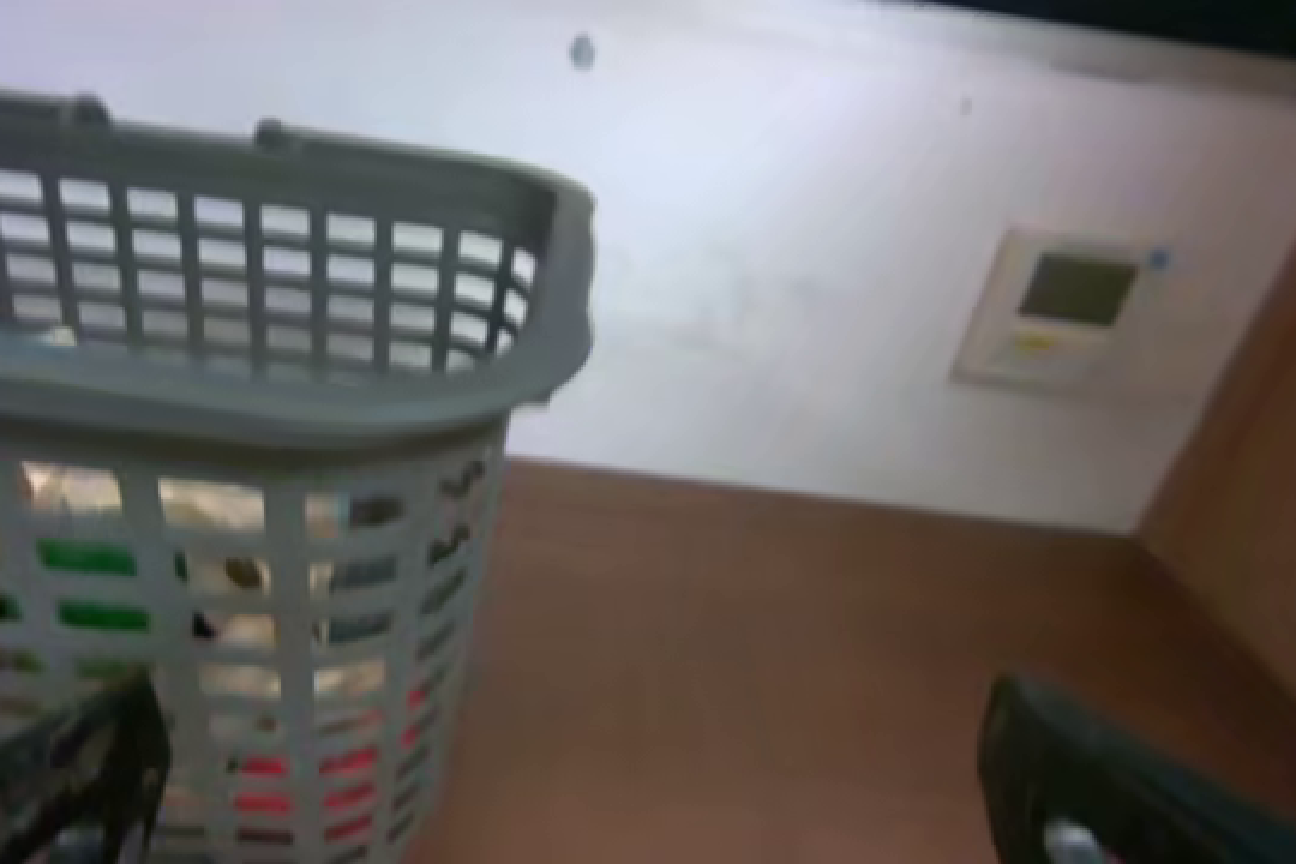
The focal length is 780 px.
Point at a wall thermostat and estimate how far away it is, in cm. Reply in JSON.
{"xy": [1071, 284], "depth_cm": 58.9}
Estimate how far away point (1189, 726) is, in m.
0.510
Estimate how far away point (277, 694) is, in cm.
24.4
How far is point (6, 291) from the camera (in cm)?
43.9
